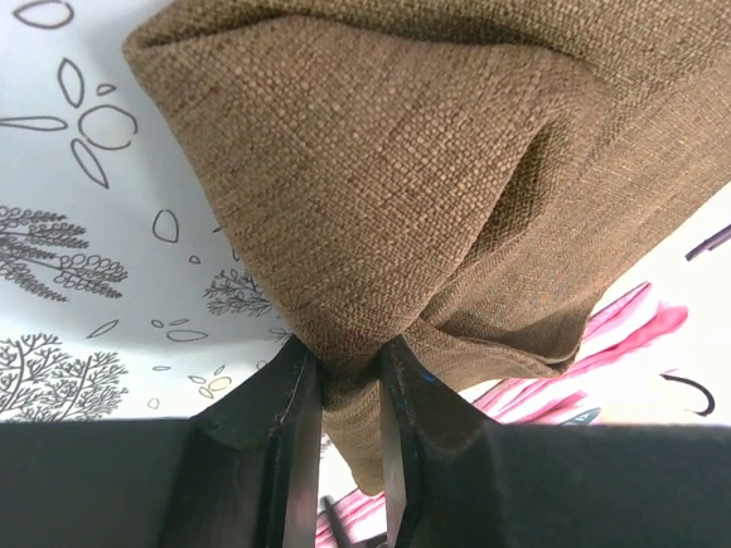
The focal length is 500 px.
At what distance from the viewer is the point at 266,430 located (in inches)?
2.76

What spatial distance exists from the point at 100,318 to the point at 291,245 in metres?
0.047

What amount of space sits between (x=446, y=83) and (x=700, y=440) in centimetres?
6.5

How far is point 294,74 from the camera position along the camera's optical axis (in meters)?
0.074

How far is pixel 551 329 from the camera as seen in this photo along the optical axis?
8.81 inches

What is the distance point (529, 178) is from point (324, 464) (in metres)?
0.220

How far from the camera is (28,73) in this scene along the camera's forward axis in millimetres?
64

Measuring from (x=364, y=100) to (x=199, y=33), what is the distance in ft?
0.086

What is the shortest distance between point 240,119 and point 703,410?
0.734 m

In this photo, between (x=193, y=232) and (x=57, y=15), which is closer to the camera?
(x=57, y=15)

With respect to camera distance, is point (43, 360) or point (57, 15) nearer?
point (57, 15)

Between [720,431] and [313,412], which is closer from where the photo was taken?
[720,431]

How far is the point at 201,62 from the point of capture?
7.0 cm

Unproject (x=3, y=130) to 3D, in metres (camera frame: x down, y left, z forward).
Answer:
(-0.020, 0.051, 0.068)

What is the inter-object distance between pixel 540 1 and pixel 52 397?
5.26 inches

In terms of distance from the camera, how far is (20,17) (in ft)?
0.195

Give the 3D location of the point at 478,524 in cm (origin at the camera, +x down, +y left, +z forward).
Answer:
(1.7, -0.8, 3.4)

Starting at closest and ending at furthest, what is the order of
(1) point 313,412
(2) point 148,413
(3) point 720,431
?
(3) point 720,431 → (1) point 313,412 → (2) point 148,413

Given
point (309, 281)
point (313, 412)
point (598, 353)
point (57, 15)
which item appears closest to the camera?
point (57, 15)

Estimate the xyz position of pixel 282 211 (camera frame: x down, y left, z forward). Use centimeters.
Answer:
(-1.1, 1.5, 8.9)

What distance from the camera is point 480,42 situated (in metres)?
0.084

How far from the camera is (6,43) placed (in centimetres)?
6.1

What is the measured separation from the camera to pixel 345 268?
0.326 feet
